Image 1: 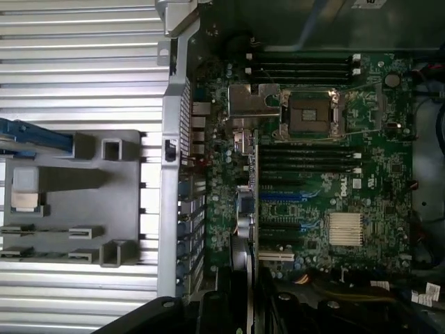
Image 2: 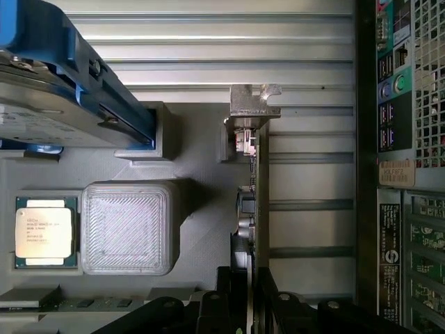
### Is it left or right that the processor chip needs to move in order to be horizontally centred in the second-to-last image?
left

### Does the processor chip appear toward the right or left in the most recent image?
left

